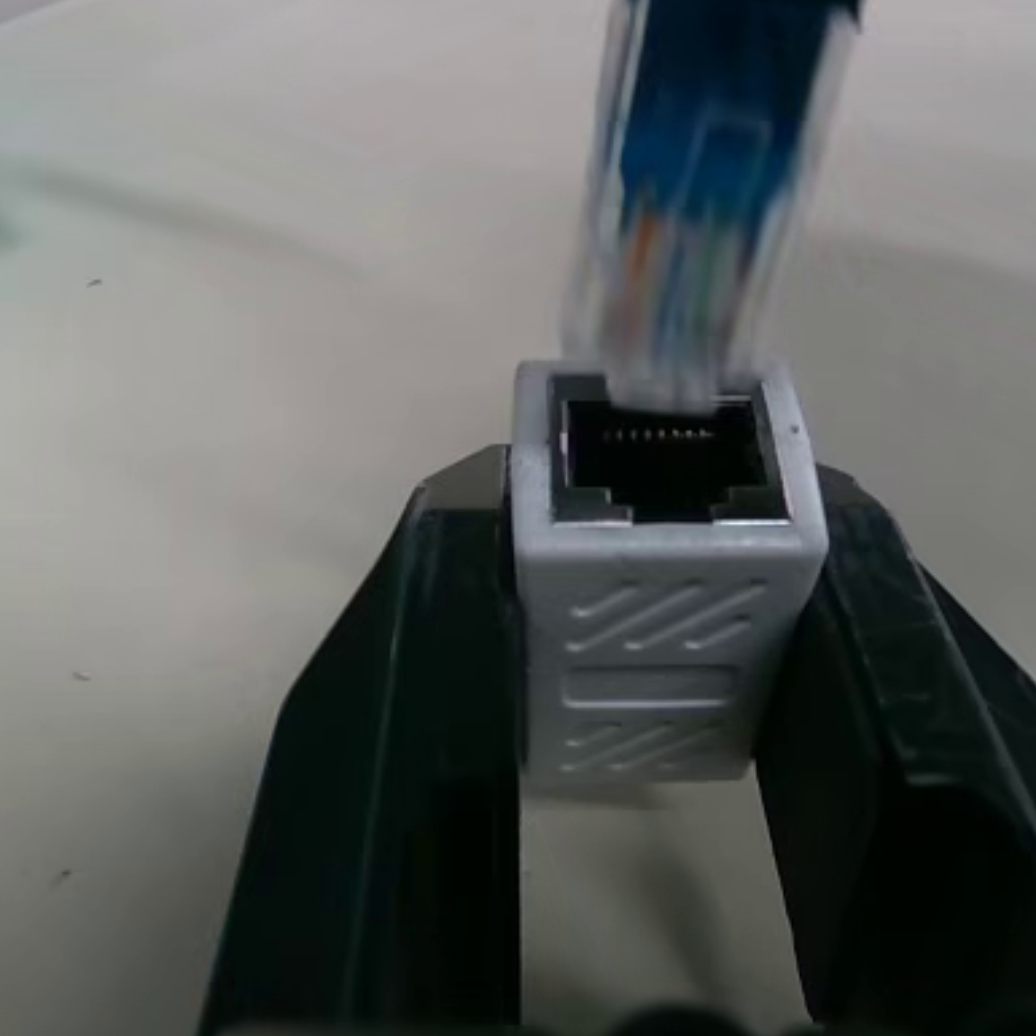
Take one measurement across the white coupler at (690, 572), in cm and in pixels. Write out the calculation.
True size ~ 2.0 cm
Opposite edges: (514, 581), (821, 567)
Size in pixels = sqrt((821 - 514)**2 + (581 - 567)**2) = 307 px
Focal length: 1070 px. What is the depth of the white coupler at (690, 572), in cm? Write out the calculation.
Depth = focal length * true size / size in pixels = 1070 * 2.0 / 307 = 7.0 cm
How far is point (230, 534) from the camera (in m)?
0.13
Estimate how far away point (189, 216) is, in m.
0.19
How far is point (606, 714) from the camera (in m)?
0.08
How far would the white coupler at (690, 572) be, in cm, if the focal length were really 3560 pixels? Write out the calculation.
Depth = focal length * true size / size in pixels = 3560 * 2.0 / 307 = 23.2 cm
